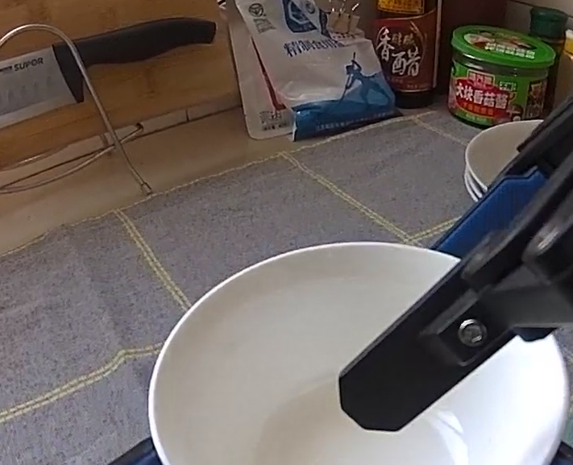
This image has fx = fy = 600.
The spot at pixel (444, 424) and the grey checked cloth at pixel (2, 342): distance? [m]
0.275
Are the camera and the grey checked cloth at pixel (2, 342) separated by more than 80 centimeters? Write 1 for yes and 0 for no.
0
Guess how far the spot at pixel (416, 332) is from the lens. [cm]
11.8
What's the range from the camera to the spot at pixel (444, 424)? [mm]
166
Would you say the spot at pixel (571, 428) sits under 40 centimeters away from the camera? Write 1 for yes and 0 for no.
1
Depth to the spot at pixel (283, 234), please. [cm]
41.2
